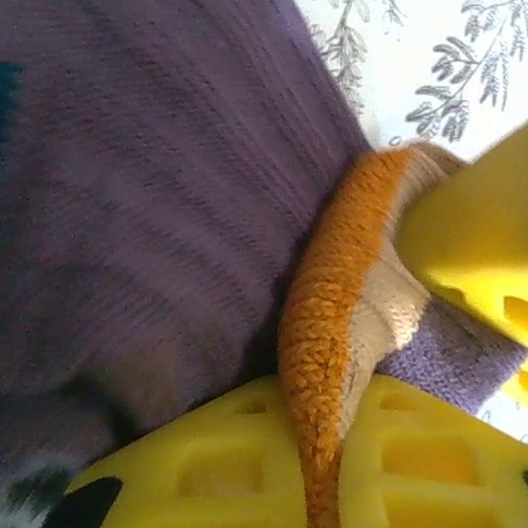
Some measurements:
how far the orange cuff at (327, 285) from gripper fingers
2.1 centimeters
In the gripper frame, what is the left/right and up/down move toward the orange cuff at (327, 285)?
right: 0.1 centimeters / up: 2.0 centimeters
